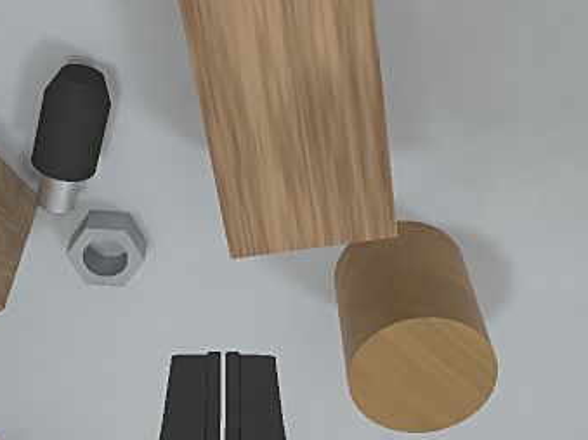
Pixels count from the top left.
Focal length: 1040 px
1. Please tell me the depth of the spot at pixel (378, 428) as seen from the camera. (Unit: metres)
0.343 metres.
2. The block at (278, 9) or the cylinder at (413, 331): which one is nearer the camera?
The block.
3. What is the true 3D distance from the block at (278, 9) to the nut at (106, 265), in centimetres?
11.3 centimetres.
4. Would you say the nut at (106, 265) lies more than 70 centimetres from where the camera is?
Nope.
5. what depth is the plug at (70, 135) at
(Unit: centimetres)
26.3 centimetres.
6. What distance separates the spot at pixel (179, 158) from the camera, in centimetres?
28.7 centimetres.
